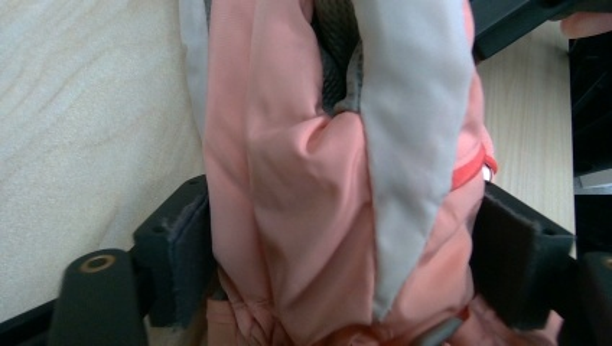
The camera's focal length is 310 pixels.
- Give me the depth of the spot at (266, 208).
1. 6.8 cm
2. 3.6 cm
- 1
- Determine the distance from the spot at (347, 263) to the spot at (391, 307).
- 1.3 cm
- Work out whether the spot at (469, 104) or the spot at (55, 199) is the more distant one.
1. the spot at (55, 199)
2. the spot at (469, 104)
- 1
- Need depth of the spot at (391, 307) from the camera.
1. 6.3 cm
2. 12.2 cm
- 1
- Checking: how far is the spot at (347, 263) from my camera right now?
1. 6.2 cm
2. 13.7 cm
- 1
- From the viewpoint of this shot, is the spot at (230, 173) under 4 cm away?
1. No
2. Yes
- 1
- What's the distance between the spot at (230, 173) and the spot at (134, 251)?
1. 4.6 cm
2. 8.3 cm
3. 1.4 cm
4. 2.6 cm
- 4
